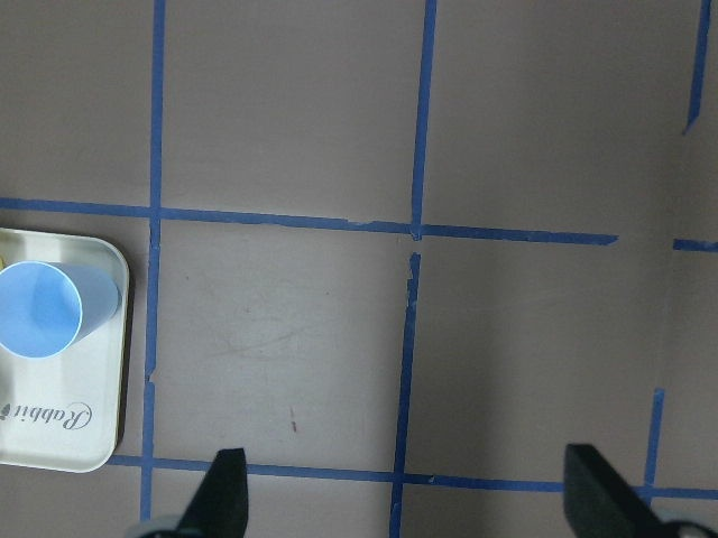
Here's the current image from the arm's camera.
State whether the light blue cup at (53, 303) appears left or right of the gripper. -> left
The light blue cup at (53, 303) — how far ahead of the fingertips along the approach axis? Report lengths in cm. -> 30.7 cm
